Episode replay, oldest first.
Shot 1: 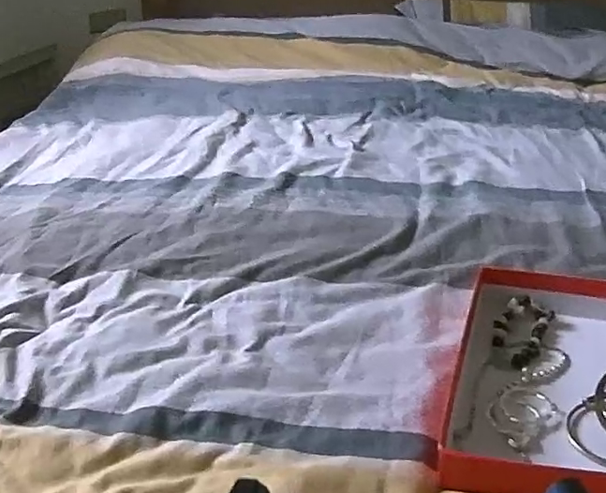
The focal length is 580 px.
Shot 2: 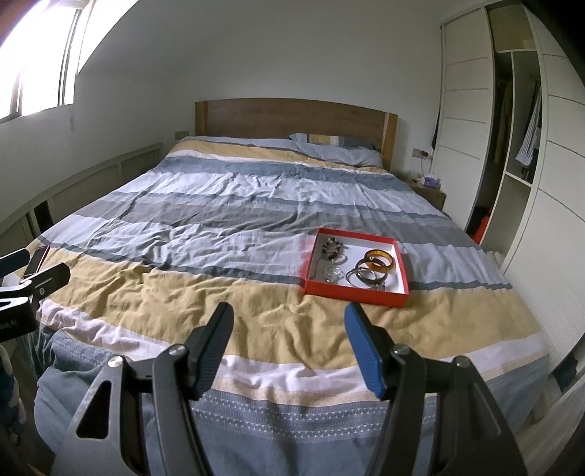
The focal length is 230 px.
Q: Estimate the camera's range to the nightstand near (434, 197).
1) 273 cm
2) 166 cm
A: 2)
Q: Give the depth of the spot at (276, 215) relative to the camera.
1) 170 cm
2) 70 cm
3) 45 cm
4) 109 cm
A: 2)
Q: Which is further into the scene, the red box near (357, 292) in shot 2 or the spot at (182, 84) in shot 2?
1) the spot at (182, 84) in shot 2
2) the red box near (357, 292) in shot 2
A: 1)
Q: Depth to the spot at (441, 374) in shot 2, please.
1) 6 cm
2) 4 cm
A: 1)
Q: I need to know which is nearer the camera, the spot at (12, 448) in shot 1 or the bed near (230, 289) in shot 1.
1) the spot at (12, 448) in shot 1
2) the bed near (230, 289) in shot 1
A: 1)
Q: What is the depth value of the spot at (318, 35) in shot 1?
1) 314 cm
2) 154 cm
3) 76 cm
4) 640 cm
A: 2)
